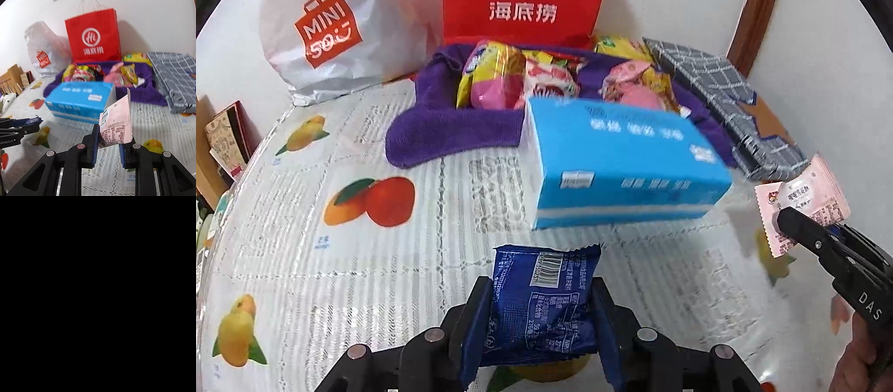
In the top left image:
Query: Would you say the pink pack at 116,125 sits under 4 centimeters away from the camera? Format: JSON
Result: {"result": false}
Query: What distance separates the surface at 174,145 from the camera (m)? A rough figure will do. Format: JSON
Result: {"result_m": 0.13}
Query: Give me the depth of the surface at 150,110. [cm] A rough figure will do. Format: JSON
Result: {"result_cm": 21}
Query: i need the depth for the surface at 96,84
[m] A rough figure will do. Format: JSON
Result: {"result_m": 0.22}
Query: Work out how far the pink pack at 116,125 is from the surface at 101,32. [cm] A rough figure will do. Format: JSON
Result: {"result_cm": 39}
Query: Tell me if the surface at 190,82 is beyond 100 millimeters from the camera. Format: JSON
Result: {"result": true}
